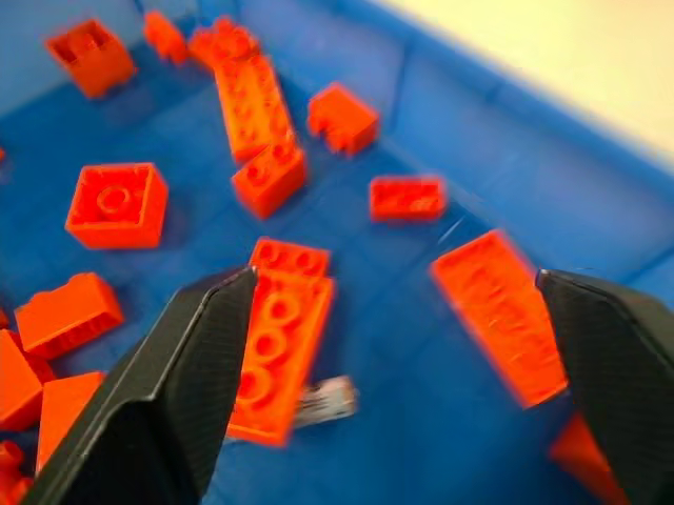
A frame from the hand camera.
nearest pick (pixel (285,45), pixel (132,182)): Pixel (132,182).
depth to pixel (417,95): 19.4 cm.
farther object (pixel (554,281) | pixel (295,112)): Pixel (295,112).
